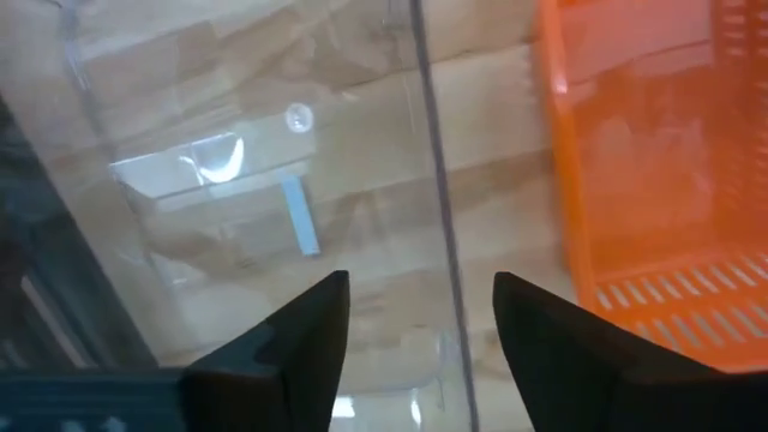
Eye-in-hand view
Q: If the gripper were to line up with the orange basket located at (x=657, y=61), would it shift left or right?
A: right
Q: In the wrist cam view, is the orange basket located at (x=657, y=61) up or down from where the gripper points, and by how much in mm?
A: up: 63
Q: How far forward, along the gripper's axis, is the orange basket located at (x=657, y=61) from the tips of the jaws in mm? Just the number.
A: 78
